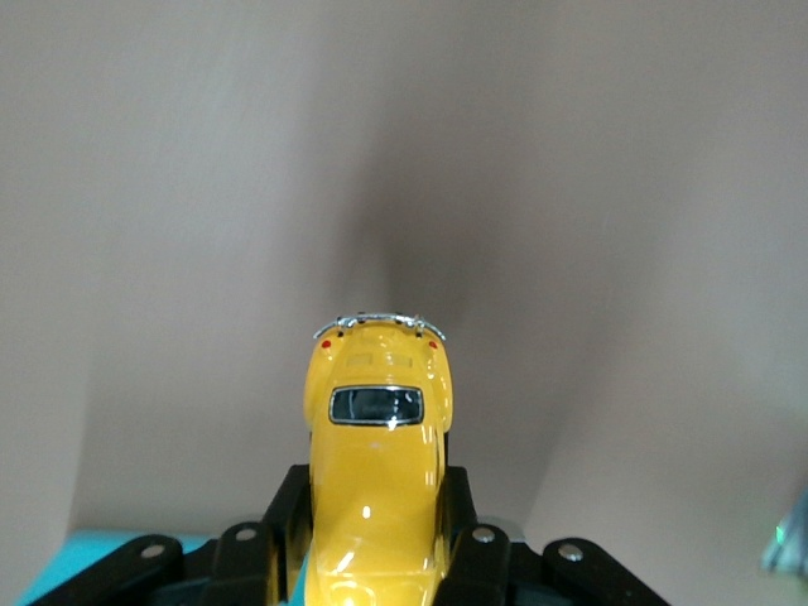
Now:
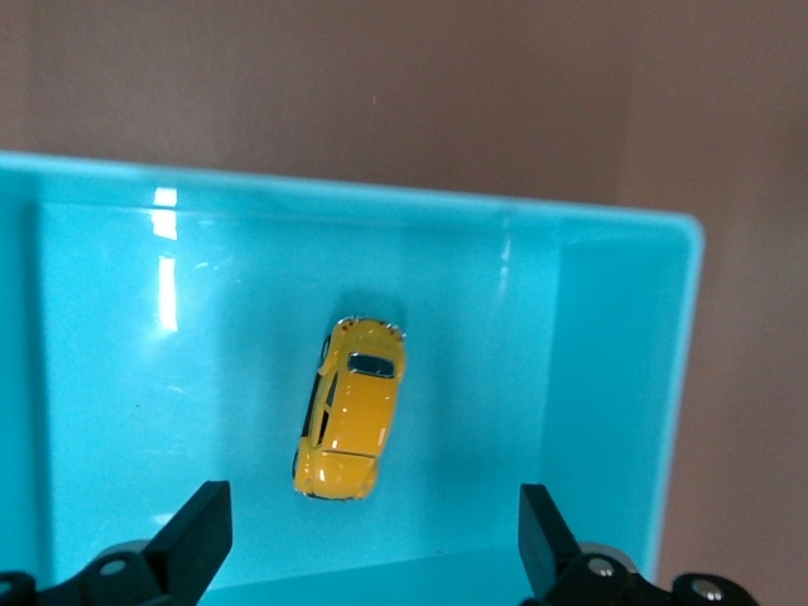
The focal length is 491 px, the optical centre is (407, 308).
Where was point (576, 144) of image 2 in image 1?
[490, 503]
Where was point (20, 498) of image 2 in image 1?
out of view
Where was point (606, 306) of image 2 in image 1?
out of view
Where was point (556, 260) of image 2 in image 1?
hidden
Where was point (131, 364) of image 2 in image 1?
out of view
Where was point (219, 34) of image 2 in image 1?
[217, 446]
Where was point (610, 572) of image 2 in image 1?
on the gripper
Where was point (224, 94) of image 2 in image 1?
[216, 482]
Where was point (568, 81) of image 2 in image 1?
[492, 462]
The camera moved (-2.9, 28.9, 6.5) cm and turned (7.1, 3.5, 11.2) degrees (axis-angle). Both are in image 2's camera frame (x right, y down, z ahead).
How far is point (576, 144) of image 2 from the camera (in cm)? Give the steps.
Match in image 1: (490, 503)
Lens distortion: small
Without the rotation = (490, 503) rotated by (-7.1, -3.5, -11.2) degrees = (507, 556)
Parallax in y = 556 - 144 = 412 px
Pixels from centre = 556 - 308 = 248 px
Depth = (focal length * move down - pixels from centre * move ahead) / parallax = (491 * 28.9 - 248 * 6.5) / 412 = (14189.9 - 1612) / 412 = 12577.9 / 412 = 30.5 cm
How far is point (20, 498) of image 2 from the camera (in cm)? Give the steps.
Match in image 1: out of view, so can't triangulate
Estimated depth ≈ 23.0 cm
